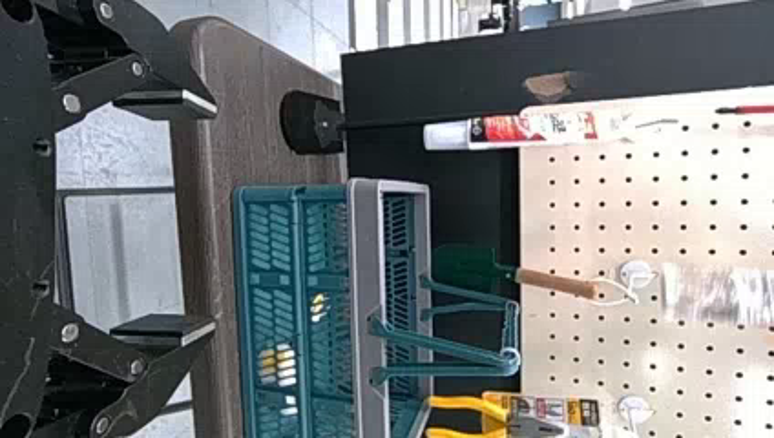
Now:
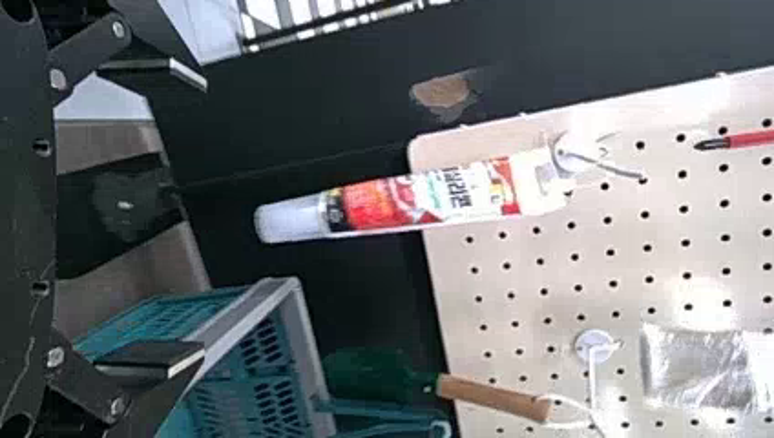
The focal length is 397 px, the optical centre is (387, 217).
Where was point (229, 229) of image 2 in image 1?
[374, 161]
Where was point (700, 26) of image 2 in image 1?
[740, 57]
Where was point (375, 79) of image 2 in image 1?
[501, 70]
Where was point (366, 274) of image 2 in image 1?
[468, 206]
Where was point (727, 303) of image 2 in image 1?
[743, 252]
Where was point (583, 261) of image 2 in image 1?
[634, 207]
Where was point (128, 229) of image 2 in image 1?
[323, 140]
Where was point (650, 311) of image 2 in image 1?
[682, 251]
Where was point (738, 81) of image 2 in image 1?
[761, 91]
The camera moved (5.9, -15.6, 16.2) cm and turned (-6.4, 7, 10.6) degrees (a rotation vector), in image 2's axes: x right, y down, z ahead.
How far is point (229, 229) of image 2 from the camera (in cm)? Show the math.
Same point in image 1: (374, 161)
Lens distortion: small
With the camera's turn undone = (374, 161) rotated by (6.4, -7, -10.6) degrees = (310, 122)
Disparity in y = 122 - 229 = -107 px
Pixels from centre = 122 - 217 = -95 px
Depth = (focal length * move down - pixels from centre * move ahead) / disparity = (397 * (-15.6) - (-95) * 16.2) / (-107) = (-6193.2 - (-1539)) / (-107) = -4654.2 / (-107) = 43.5 cm
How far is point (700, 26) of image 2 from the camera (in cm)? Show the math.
Same point in image 1: (740, 57)
Lens distortion: small
With the camera's turn undone = (740, 57) rotated by (6.4, -7, -10.6) degrees = (642, -37)
Disparity in y = -37 - 26 = -63 px
Pixels from centre = -37 - 217 = -254 px
Depth = (focal length * move down - pixels from centre * move ahead) / disparity = (397 * (-15.6) - (-254) * 16.2) / (-63) = (-6193.2 - (-4114.8)) / (-63) = -2078.4 / (-63) = 33.0 cm
